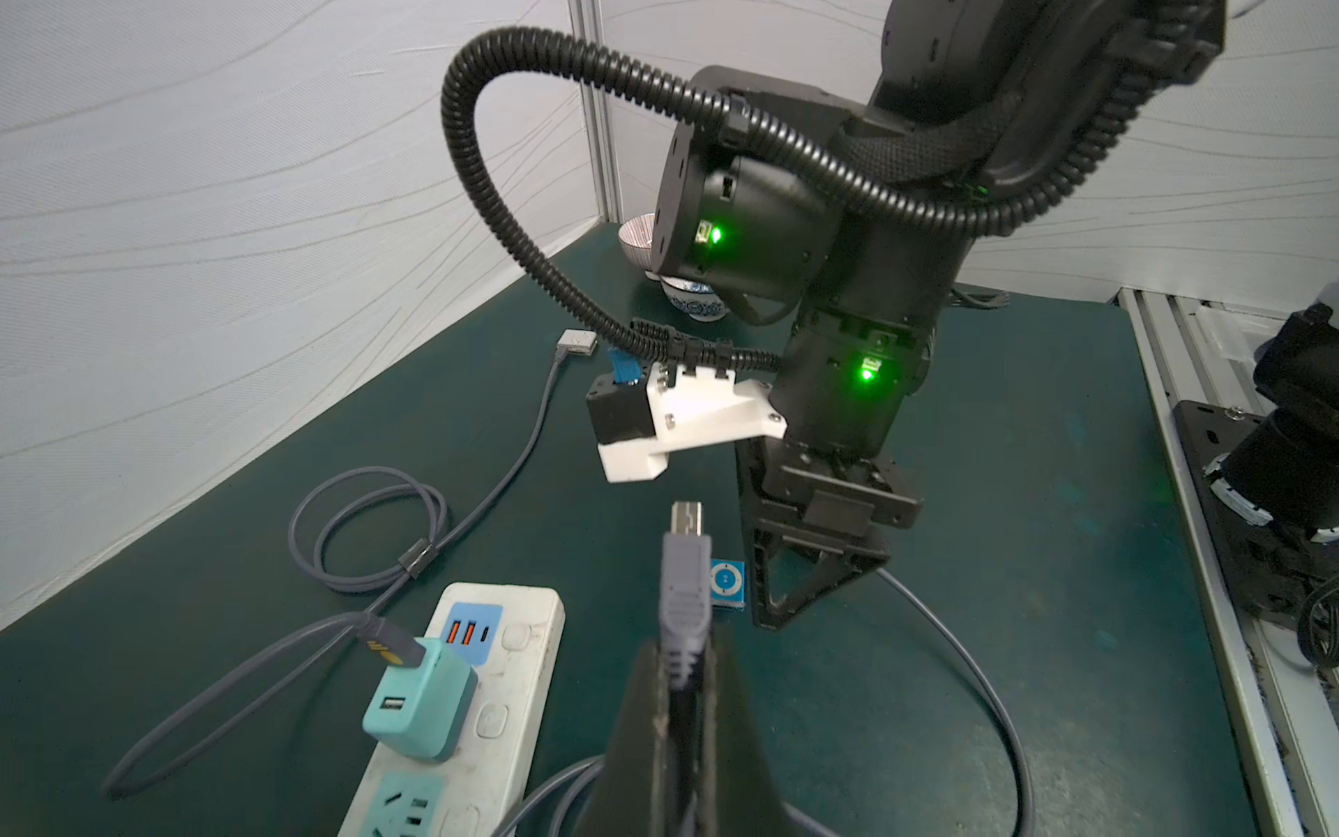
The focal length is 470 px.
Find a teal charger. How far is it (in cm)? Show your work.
Position in the image: (420, 702)
Edges: (382, 678), (464, 717)
Apparent size = √((464 - 382)² + (717 - 678)²) = 91 px
Actual size ≈ 4.5 cm
Distance = focal length × actual size / apparent size = 470 × 4.5 / 91 = 23.2 cm
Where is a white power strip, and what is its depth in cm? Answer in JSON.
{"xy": [481, 777], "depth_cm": 23.2}
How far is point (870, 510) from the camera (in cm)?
19.0
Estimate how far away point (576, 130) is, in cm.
74.2
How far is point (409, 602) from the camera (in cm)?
33.5
